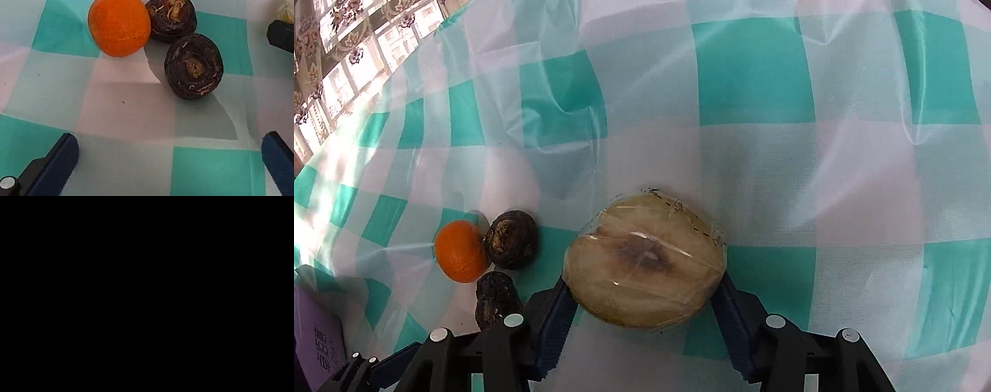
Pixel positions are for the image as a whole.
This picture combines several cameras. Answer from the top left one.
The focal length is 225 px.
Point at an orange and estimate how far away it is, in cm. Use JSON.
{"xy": [120, 23], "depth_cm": 13.0}
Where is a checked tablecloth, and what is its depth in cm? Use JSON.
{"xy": [208, 194], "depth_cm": 10.8}
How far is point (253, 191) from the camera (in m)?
0.11
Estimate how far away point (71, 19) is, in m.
0.16
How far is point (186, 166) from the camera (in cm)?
11.7
